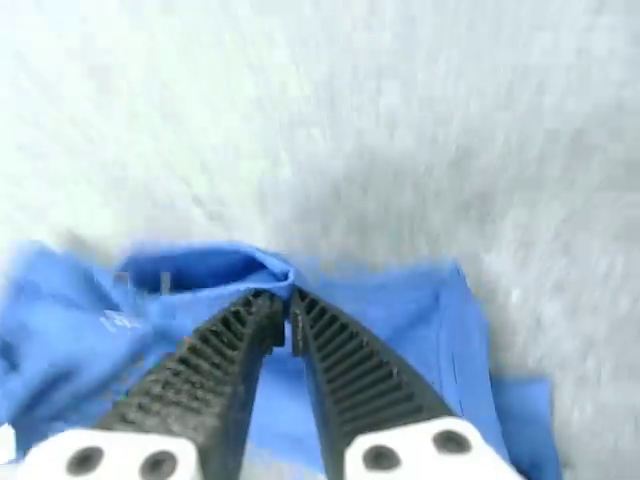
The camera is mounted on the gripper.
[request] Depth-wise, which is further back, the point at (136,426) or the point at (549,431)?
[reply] The point at (549,431).
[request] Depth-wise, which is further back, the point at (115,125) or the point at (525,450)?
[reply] The point at (115,125).
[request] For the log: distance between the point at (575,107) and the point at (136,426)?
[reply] About 26.1 cm.
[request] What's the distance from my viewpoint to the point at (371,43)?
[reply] About 26.0 cm.
